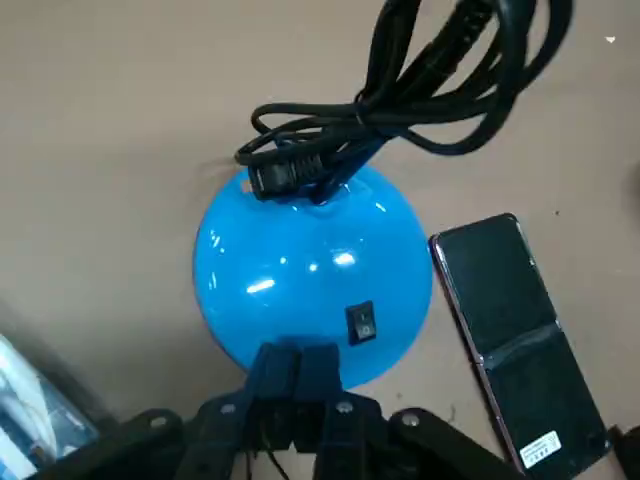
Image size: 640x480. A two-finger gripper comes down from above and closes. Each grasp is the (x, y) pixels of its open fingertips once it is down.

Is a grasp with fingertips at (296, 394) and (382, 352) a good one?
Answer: No

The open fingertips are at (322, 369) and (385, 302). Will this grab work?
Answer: Yes

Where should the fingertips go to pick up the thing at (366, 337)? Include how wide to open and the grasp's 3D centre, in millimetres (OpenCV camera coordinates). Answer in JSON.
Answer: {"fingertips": [[308, 353], [389, 311]], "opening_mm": 52, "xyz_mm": [15, 47, 208]}

